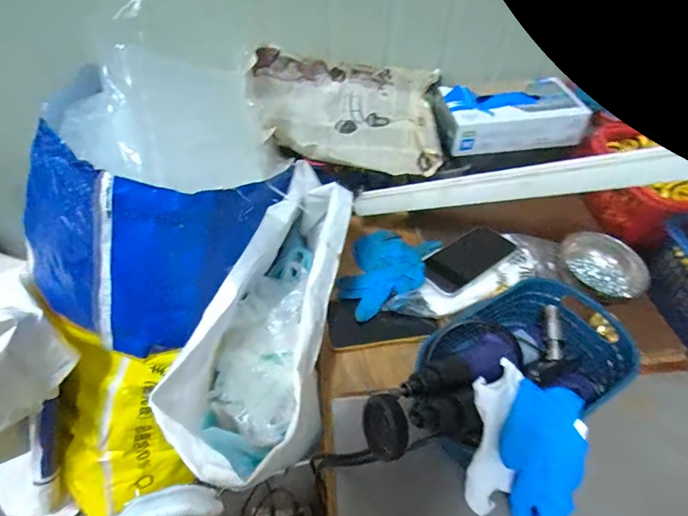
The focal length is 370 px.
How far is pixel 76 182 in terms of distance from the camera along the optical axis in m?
0.395

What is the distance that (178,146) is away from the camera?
449 mm

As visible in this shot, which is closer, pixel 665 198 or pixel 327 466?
pixel 327 466

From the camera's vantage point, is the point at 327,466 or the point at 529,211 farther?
the point at 529,211

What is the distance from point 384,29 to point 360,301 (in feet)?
1.463

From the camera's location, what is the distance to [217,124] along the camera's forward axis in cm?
48.0

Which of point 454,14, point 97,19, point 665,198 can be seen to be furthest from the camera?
point 454,14

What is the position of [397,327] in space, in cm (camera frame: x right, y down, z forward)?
(7.2, 9.3, 50.3)

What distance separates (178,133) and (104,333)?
279 mm

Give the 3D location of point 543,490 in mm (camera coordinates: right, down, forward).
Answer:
(167, 195, 312)

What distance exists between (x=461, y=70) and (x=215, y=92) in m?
0.433

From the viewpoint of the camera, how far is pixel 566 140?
0.616 metres

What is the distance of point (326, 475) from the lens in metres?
0.382

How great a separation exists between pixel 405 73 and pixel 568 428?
0.578m

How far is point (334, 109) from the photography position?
656 mm

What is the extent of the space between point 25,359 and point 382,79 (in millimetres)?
658

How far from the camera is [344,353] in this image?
48.4 centimetres

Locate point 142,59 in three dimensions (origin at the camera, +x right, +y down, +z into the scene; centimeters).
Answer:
(-20.6, -20.3, 38.1)

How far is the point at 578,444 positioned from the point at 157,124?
522 mm

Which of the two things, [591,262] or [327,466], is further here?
[591,262]

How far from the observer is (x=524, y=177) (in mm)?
437

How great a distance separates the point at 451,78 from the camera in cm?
66.0

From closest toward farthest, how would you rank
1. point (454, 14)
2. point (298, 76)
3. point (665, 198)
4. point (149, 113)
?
point (149, 113) → point (665, 198) → point (454, 14) → point (298, 76)
